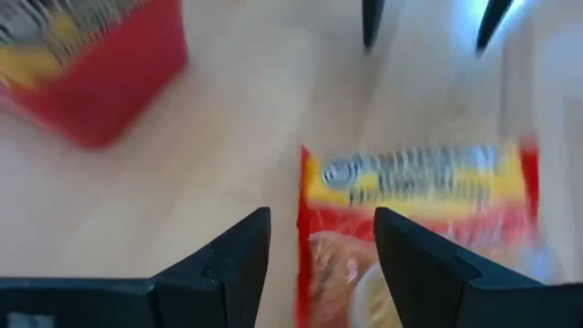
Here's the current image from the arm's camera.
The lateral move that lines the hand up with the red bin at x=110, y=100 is 127mm to the left.
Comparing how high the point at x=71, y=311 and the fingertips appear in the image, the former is lower.
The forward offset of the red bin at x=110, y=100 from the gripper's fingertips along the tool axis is 93mm.
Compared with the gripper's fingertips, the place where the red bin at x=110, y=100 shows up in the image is higher.
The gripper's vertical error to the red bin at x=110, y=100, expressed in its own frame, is 32mm up.
